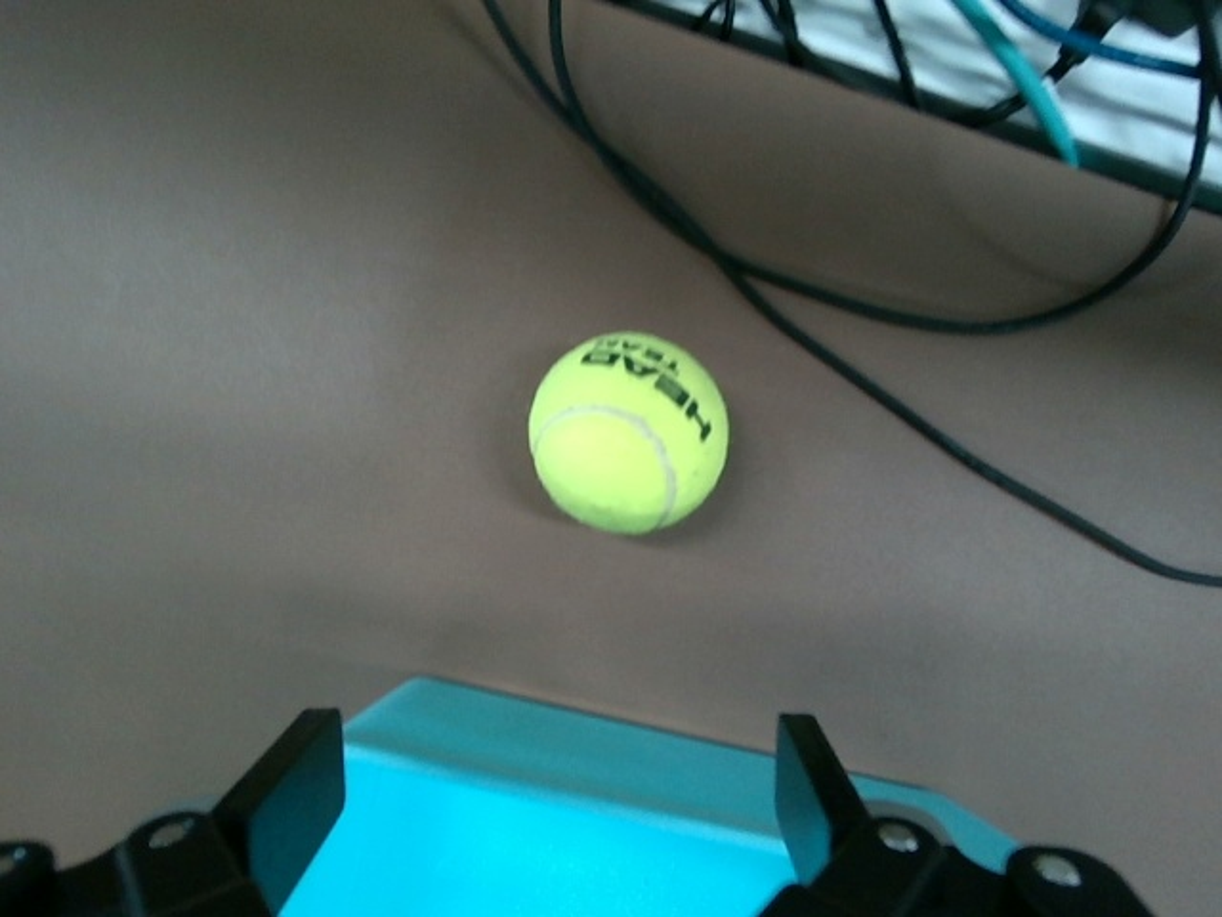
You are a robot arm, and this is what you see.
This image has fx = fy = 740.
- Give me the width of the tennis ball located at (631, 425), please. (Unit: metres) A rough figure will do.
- 0.06 meters
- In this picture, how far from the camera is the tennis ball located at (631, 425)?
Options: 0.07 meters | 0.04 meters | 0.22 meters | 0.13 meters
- 0.22 meters
